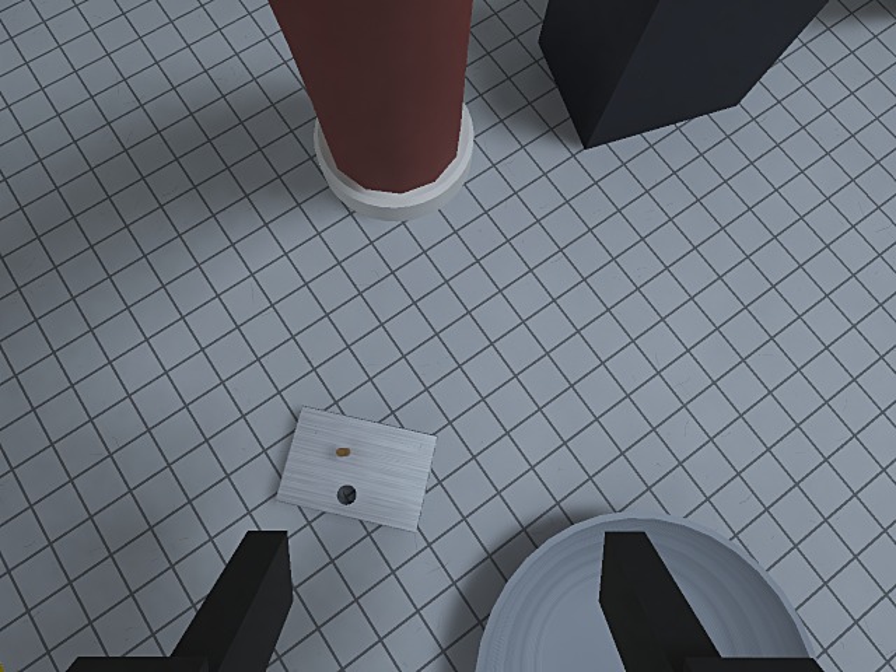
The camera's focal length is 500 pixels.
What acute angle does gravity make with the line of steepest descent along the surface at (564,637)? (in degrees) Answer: 90
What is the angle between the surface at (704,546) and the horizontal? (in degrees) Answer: 56
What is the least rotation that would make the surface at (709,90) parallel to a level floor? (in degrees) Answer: 90
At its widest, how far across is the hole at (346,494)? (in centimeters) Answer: 0.9
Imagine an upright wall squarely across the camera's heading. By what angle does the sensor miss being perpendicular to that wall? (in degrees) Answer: 13
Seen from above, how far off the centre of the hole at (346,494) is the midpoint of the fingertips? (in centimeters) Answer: 4.5
